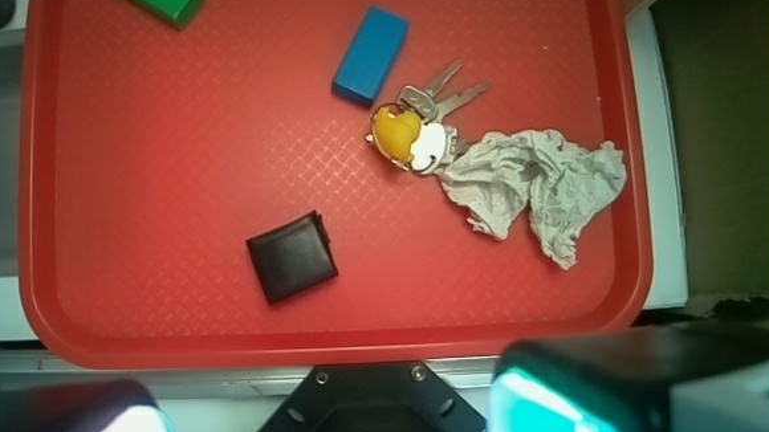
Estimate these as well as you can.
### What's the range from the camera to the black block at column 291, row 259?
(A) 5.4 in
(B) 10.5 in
B

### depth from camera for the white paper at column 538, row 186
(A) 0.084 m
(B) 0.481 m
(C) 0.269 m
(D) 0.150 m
C

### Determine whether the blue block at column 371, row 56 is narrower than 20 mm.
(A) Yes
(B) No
B

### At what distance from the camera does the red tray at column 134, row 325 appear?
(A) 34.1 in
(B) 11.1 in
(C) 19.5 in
B

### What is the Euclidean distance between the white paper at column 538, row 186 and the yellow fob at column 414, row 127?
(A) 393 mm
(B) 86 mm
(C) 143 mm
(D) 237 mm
B

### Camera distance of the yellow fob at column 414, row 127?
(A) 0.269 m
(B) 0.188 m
A

